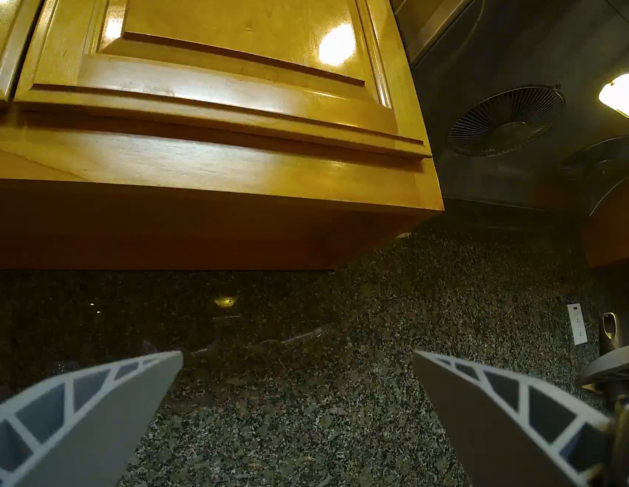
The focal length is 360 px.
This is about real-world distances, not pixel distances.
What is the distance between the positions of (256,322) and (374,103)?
365 millimetres

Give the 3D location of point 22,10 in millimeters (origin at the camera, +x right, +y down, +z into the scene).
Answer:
(-255, -210, 256)

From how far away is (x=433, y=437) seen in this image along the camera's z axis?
64.1 centimetres

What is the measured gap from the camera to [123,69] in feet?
0.93

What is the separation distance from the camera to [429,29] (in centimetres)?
44.7

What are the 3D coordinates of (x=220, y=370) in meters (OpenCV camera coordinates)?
(-0.140, 0.192, 0.523)

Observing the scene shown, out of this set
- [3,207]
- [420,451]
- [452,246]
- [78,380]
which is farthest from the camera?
[452,246]

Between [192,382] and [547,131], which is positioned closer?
[192,382]

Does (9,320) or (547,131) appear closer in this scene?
(9,320)

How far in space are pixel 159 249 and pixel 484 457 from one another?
1.663 ft

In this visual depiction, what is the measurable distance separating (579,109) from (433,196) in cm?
42.6

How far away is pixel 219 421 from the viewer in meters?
0.50

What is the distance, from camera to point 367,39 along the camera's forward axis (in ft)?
1.41

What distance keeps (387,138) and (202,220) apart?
220 millimetres

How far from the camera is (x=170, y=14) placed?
319mm

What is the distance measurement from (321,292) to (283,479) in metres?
0.30

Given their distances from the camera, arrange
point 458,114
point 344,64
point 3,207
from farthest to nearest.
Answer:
point 458,114
point 344,64
point 3,207

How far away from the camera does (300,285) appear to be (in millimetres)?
622

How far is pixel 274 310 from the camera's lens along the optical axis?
58.8 centimetres

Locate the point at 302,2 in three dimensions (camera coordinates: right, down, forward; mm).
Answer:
(-12, -281, 399)

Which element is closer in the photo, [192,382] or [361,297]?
[192,382]

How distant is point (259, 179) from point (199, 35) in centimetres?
15.1

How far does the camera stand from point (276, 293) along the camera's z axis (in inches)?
23.57
